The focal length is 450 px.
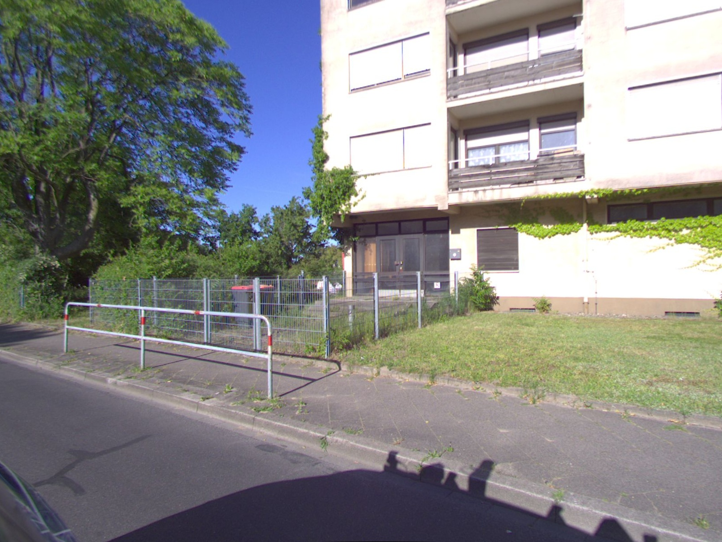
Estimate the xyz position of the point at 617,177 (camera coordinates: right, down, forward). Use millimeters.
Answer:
(6672, -2355, 11350)

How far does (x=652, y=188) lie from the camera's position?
11052mm

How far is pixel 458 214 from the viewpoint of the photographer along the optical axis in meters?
14.7

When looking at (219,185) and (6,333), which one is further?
(219,185)

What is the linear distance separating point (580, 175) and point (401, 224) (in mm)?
6155

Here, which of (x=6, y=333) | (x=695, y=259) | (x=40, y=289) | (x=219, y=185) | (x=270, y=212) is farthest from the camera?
(x=270, y=212)

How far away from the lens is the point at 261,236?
4790 centimetres

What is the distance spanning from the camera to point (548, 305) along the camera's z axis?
13.2 m

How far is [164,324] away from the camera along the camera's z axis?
10.1 metres

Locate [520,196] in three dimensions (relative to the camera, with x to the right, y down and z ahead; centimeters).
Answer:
(455, -205, 1254)

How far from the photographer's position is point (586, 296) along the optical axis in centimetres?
1282

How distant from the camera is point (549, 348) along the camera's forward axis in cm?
707

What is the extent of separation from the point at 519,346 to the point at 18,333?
44.7 ft

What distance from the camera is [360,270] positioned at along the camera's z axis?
17654 mm

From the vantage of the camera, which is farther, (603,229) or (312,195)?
(312,195)

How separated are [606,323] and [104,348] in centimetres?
1134

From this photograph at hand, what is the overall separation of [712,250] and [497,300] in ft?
18.9

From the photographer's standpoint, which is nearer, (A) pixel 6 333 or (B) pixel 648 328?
(B) pixel 648 328

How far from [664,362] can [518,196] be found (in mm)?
7415

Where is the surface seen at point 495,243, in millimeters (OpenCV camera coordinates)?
(4340, -854, 14310)

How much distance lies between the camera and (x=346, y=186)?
15.1 m

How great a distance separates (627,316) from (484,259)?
14.4ft

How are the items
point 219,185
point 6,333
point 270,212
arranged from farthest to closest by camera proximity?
1. point 270,212
2. point 219,185
3. point 6,333
